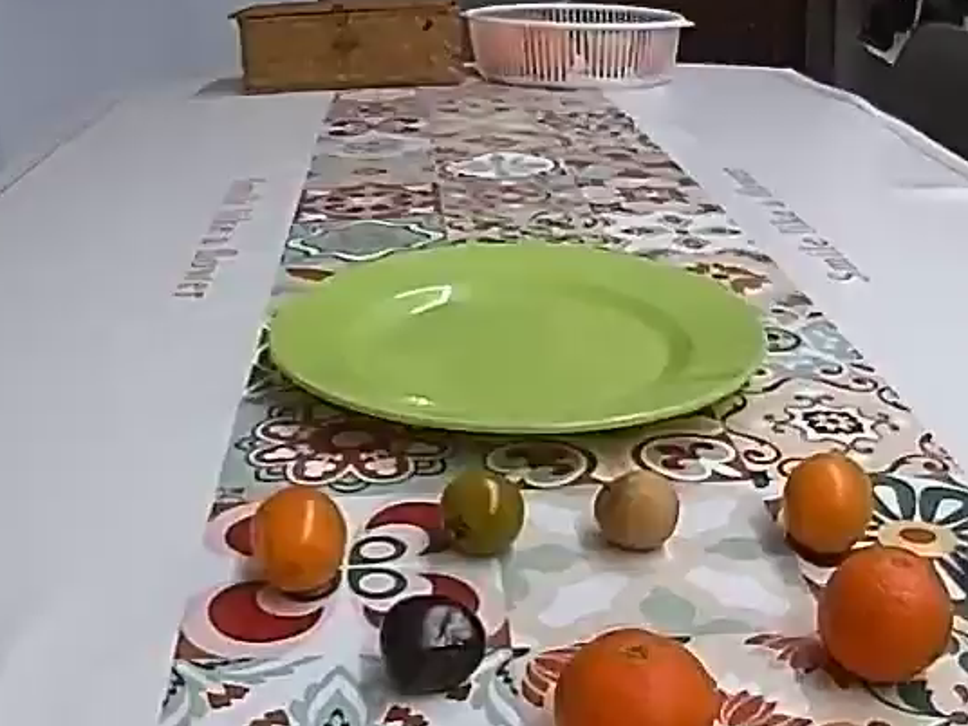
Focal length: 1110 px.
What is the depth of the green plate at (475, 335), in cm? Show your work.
Real size ~ 21.9 cm
Edge pixels: (269, 338), (761, 338)
Size in the image = 761 - 269 = 492 px
Distance = focal length * real size / size in the image = 1110 * 21.9 / 492 = 49.4 cm
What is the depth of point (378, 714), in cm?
30.2
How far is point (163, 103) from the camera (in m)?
1.232
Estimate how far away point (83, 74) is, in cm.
213.4
